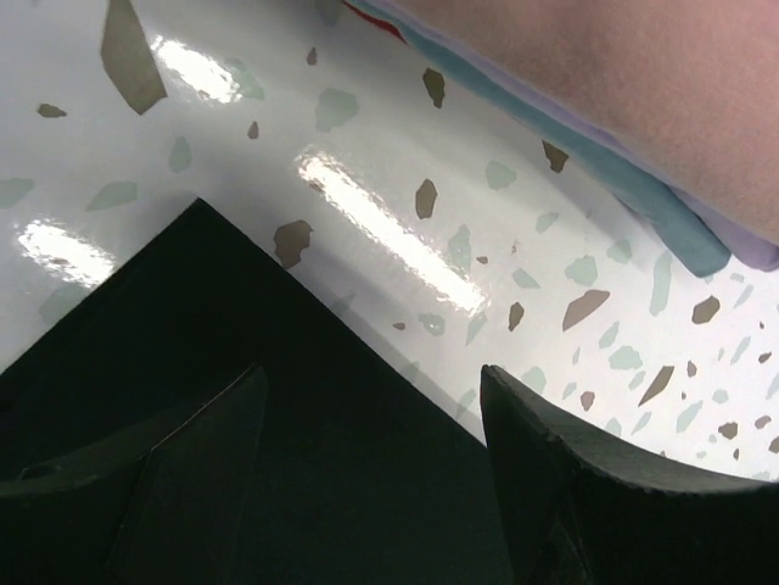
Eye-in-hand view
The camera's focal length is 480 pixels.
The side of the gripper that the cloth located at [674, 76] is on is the right.
